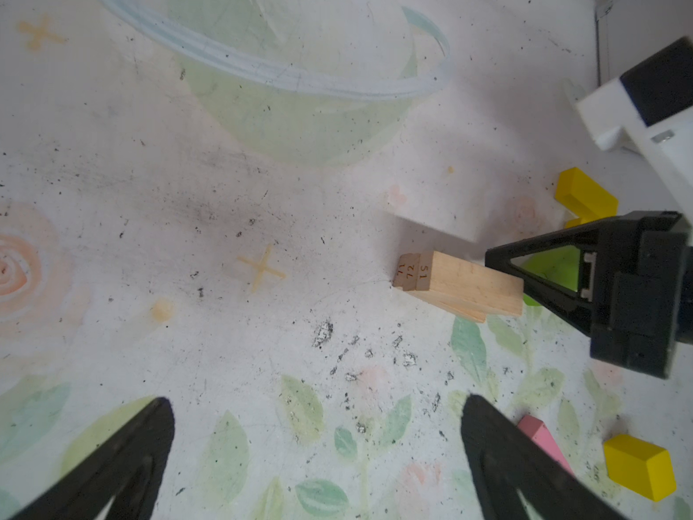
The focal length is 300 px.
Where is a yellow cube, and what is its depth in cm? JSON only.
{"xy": [640, 470], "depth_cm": 24.1}
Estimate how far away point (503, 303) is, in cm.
19.8
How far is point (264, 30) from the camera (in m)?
0.222
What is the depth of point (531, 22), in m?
0.315
